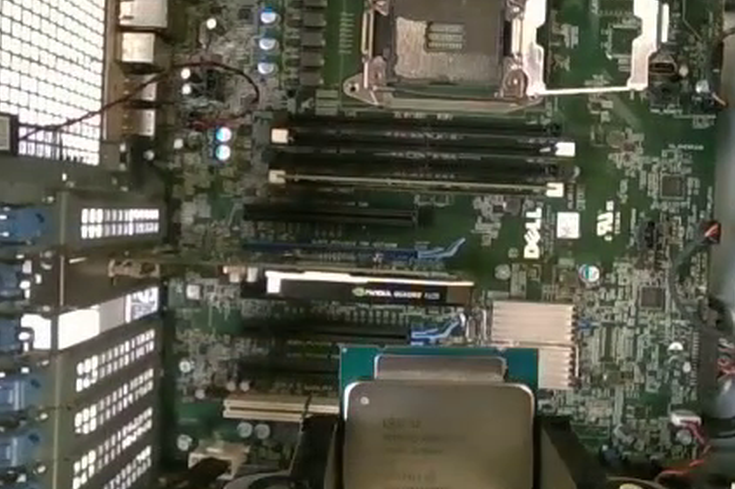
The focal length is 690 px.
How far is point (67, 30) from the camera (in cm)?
29.1
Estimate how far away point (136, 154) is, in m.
0.352
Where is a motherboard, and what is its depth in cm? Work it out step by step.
Pixel: (439, 119)
Endpoints: (159, 161), (713, 166)
Apparent size = √((713 − 159)² + (166 − 161)²) = 554 px
True size ≈ 29.1 cm
Depth = focal length × true size / apparent size = 690 × 29.1 / 554 = 36.2 cm
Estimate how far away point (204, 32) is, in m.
0.359
